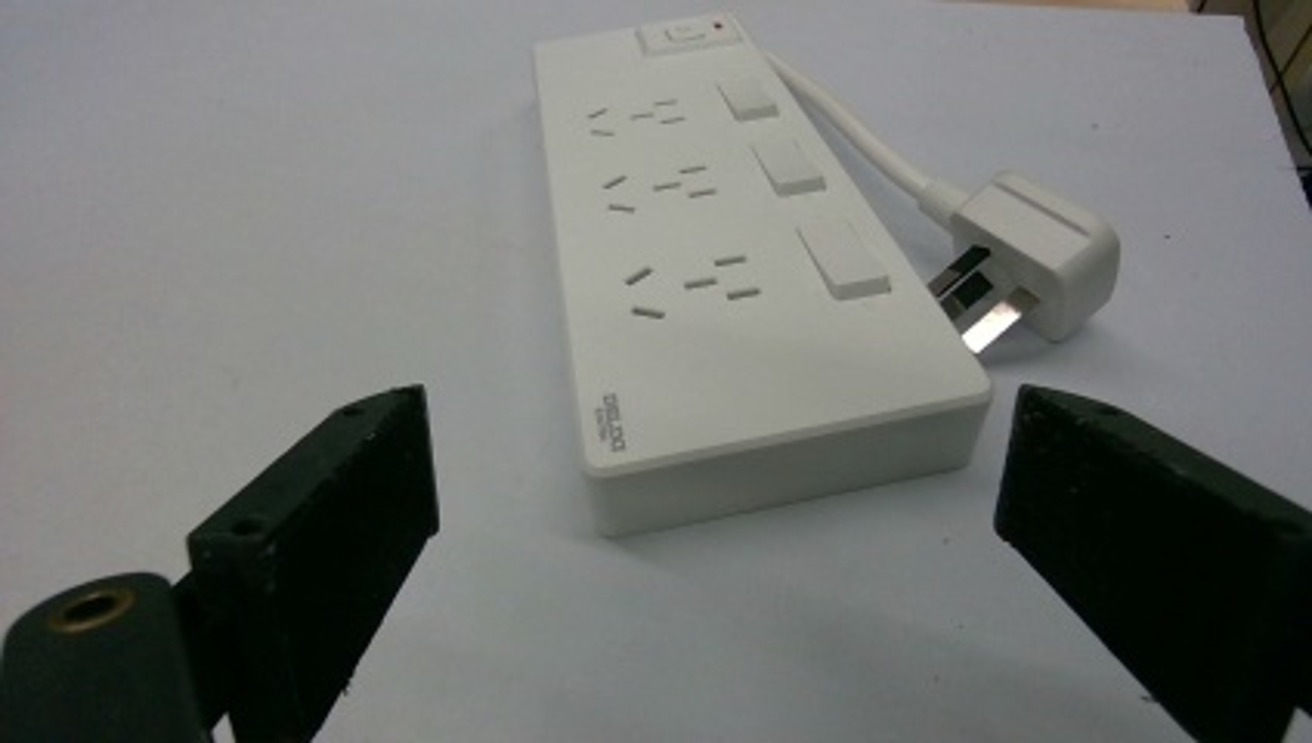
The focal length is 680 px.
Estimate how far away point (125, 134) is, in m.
0.306
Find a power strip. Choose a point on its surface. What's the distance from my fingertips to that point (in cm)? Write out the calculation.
Where the fingertips would meet: at (708, 410), depth ≈ 11.2 cm
Power strip: at (781, 379), depth ≈ 14.2 cm
Ahead = object depth - fingertip depth = 14.2 - 11.2 = 3.0 cm
Right of the fingertips ≈ 1.8 cm
Down from the fingertips ≈ -0.5 cm
Distance = √(ahead² + right² + down²) = √(3.0² + 1.8² + (-0.5)²) = 3.5 cm
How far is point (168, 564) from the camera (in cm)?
15.1
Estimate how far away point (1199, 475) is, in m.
0.069
